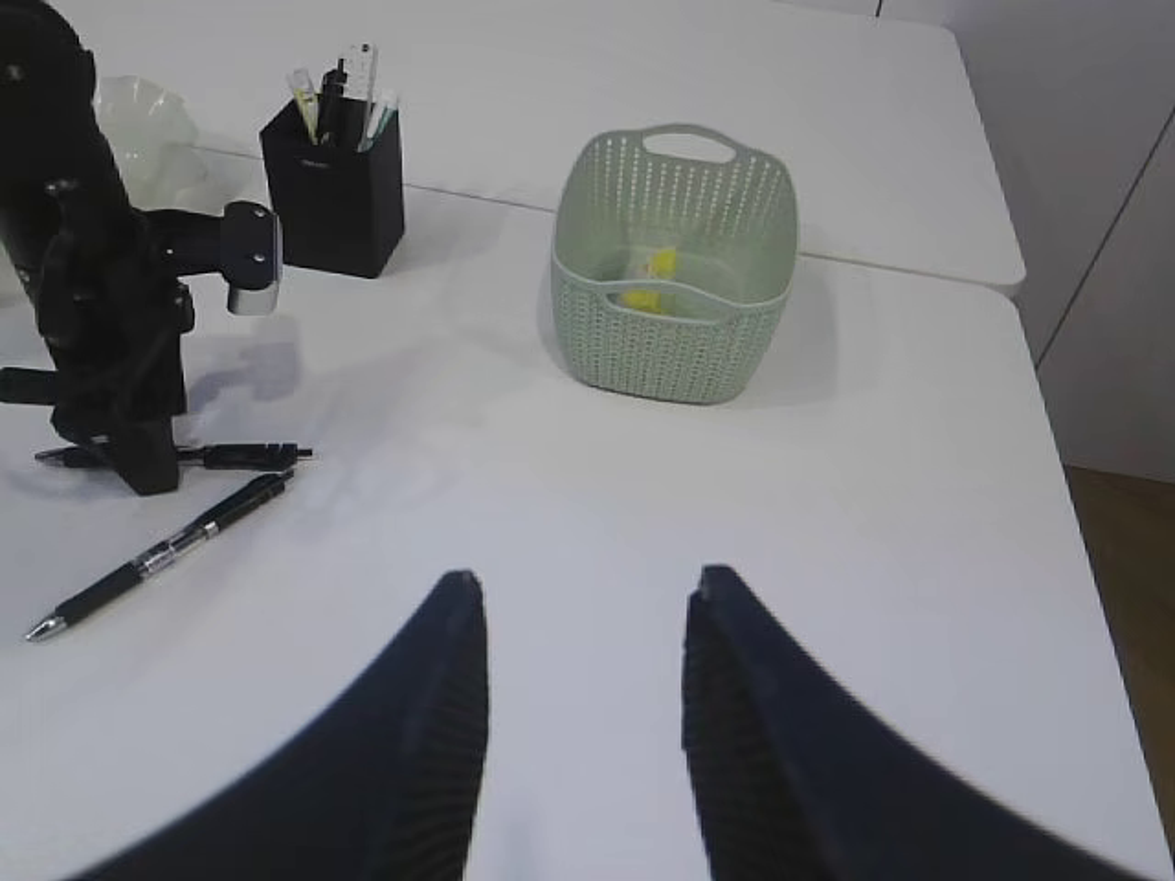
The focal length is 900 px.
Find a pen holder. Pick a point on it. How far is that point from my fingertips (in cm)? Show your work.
Where the fingertips would meet: pixel (581, 594), depth: about 12.1 cm
Pen holder: pixel (336, 197), depth: about 62.5 cm
Forward = object depth - fingertip depth = 62.5 - 12.1 = 50.4 cm
Right of the fingertips: about -17.4 cm
Down from the fingertips: about -16.9 cm
Straight-line distance = sqrt(forward^2 + right^2 + down^2) = sqrt(50.4^2 + (-17.4)^2 + (-16.9)^2) = 55.9 cm
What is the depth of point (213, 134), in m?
0.808
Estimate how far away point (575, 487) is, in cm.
53.0
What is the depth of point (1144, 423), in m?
1.474
